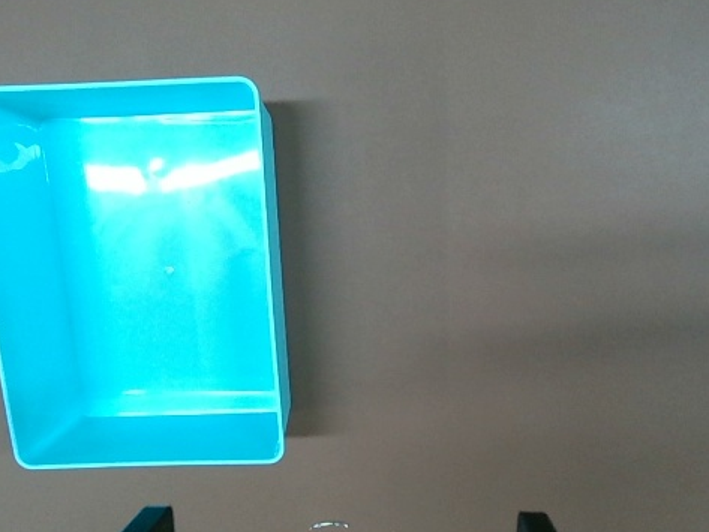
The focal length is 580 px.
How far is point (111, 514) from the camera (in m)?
0.64
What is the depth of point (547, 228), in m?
0.57
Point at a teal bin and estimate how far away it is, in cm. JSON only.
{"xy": [123, 203], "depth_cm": 56.0}
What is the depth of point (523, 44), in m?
0.53
